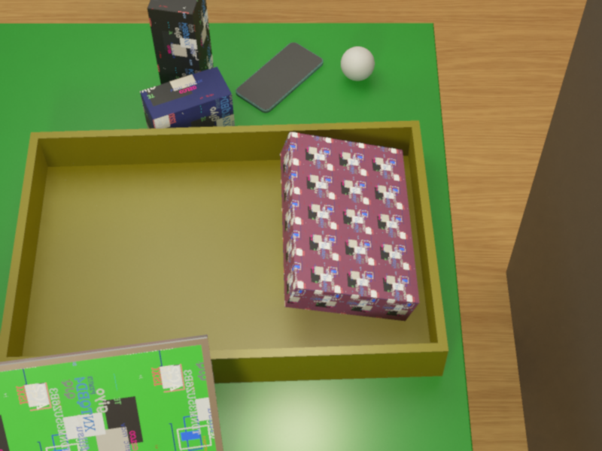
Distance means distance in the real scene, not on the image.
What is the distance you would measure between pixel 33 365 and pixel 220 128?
0.512m

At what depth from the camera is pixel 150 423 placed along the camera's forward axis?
1.281 metres

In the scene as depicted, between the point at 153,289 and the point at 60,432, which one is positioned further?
the point at 153,289

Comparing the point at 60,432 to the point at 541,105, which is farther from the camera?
the point at 541,105

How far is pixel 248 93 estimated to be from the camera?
67.29 inches

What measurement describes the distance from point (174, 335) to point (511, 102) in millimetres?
1647

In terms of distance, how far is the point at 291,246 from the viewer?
1.430 metres

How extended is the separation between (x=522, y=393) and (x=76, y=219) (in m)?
1.193

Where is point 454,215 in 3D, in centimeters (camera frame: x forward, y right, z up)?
(261.7, 39.3, 2.6)

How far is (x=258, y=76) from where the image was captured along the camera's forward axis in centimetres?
173.1

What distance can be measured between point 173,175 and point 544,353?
0.916m

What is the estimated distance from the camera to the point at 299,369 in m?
1.390

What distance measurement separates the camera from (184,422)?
1.287m

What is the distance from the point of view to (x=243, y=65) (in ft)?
5.762

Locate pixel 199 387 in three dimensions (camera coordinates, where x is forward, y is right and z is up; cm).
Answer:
(127.0, -12.6, -20.1)

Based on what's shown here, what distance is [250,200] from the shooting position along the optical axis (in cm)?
159.1
